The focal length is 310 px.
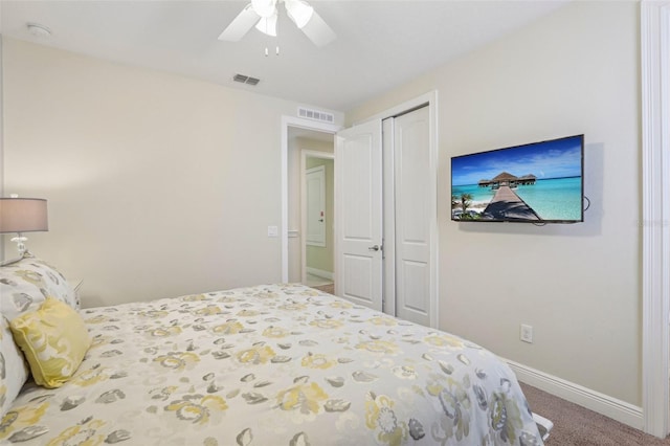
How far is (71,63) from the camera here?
2539 mm

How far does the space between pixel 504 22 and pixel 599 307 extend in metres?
2.02

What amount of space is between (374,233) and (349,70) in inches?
66.5

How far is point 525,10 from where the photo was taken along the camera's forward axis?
83.7 inches

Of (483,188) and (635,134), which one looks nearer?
(635,134)

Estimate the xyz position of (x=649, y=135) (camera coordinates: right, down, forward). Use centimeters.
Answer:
(173, -48, 173)

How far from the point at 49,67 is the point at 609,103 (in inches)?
156

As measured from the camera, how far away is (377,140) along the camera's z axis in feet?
11.5

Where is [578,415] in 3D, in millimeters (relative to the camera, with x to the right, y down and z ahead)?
(1480, 1168, 1913)

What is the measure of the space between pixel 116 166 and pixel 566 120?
3.48 m

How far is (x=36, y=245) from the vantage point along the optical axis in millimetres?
2391

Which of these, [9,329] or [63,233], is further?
[63,233]

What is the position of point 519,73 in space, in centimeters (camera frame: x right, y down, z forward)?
(137, -111, 234)

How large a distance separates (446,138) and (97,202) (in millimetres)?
3059

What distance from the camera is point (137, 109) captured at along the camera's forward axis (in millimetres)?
2805

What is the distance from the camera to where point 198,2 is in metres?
1.97

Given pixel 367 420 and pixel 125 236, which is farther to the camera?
pixel 125 236

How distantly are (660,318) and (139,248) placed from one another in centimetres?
369

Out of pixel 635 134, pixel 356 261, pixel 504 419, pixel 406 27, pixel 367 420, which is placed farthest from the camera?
pixel 356 261

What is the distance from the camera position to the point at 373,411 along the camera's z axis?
0.89 m

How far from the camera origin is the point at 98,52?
8.38ft

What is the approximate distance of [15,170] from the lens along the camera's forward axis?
2.34 metres

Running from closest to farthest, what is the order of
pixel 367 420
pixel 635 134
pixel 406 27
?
pixel 367 420 < pixel 635 134 < pixel 406 27
